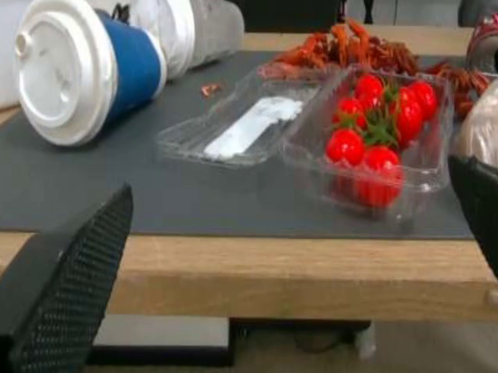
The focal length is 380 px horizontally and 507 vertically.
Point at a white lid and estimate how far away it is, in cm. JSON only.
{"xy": [67, 67], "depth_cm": 28.3}
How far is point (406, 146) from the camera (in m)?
0.306
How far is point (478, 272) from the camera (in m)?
0.201
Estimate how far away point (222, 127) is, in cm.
33.7
